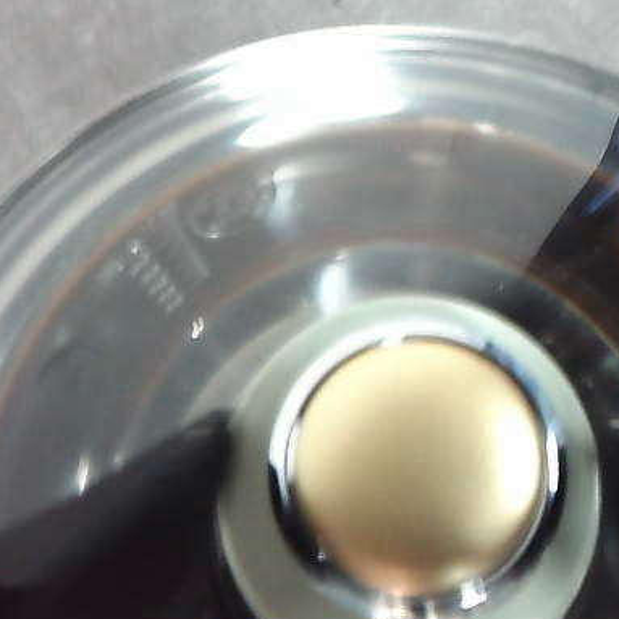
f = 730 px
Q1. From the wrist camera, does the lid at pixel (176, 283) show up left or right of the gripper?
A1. For the lid at pixel (176, 283), it's left.

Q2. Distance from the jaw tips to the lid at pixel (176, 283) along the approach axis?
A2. About 0.06 meters, forward only.

